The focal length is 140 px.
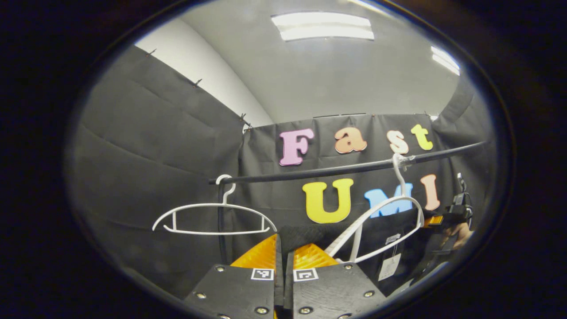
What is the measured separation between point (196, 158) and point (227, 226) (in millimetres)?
562

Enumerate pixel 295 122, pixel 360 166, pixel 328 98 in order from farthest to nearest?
pixel 328 98 > pixel 295 122 > pixel 360 166

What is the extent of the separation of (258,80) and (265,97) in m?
0.43

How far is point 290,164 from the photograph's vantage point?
3.453 ft

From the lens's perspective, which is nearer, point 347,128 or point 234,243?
point 234,243

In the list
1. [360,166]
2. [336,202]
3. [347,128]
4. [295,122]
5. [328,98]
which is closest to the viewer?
[360,166]

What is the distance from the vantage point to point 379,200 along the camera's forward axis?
681 millimetres

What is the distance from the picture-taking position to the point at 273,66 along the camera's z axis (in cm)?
174.7

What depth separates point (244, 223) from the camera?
858 mm

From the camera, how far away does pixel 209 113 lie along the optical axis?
974mm

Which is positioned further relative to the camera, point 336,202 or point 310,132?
point 310,132

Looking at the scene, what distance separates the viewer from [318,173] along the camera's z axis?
28.0 cm

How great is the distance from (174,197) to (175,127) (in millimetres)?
477

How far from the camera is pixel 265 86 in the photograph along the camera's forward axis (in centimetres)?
217.0

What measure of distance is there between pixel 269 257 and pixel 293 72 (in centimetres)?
239.6

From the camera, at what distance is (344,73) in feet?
5.22

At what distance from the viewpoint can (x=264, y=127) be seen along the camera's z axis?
135.0cm

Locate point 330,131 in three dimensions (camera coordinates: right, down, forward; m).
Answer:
(0.377, -0.271, 1.077)

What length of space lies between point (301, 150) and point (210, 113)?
0.82 m

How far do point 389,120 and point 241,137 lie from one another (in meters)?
1.37

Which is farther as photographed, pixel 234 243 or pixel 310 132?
pixel 310 132

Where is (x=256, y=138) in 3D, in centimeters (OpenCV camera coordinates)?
(-25.6, -23.6, 130.2)

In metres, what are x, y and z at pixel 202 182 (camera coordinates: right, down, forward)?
(-0.517, 0.158, 0.793)
